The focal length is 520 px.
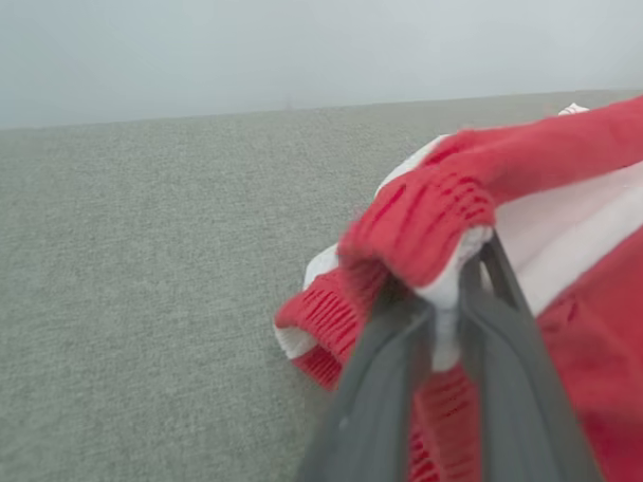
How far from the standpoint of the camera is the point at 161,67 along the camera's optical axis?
512mm

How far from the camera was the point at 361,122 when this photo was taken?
36.4cm

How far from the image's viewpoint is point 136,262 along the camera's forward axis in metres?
0.24

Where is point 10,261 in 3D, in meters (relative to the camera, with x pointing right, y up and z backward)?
(-0.127, -0.008, -0.246)

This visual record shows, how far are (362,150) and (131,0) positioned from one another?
28.2 cm

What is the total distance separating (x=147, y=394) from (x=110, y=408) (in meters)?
0.01

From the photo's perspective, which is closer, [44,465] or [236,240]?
[44,465]

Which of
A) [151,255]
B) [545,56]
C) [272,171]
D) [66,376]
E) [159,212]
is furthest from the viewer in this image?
[545,56]

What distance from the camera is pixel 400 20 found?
20.68 inches

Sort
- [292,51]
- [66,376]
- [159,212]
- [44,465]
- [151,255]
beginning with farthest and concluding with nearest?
[292,51] → [159,212] → [151,255] → [66,376] → [44,465]

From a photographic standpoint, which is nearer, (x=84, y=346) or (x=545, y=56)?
(x=84, y=346)

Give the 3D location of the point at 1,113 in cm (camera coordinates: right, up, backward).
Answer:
(-27.5, 11.3, -51.0)

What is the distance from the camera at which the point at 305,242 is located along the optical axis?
0.822 ft

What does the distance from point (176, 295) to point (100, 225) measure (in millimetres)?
64

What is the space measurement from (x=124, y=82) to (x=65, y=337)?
362mm

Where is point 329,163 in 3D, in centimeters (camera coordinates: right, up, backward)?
(0.6, 4.6, -31.1)

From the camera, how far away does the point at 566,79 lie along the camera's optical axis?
1.980 feet

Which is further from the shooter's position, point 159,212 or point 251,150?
point 251,150

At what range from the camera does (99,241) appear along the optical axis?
254 mm

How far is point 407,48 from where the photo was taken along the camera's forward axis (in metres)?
0.54

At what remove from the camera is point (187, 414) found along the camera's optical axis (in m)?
0.18

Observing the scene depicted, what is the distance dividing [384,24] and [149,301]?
1.354 ft

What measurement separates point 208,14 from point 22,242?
1.032ft
